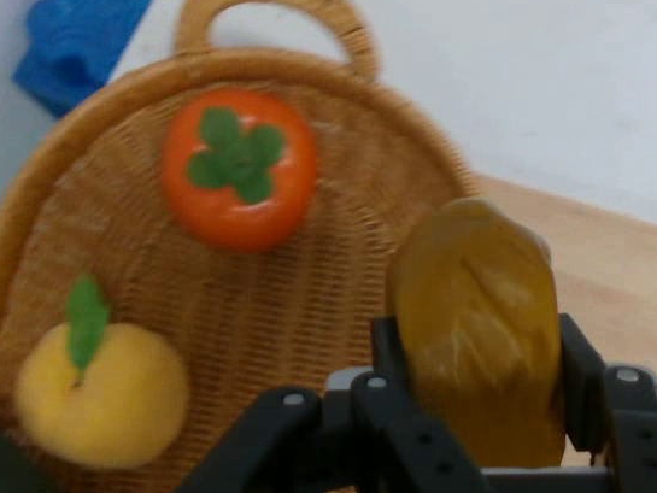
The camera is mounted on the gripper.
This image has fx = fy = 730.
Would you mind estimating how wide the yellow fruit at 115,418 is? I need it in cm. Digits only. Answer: 8
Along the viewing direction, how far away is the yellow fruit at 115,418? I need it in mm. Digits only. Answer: 350
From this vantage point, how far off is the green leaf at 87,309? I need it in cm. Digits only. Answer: 36
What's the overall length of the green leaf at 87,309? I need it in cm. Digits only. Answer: 5
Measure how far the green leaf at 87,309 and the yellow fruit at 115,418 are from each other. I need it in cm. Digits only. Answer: 6
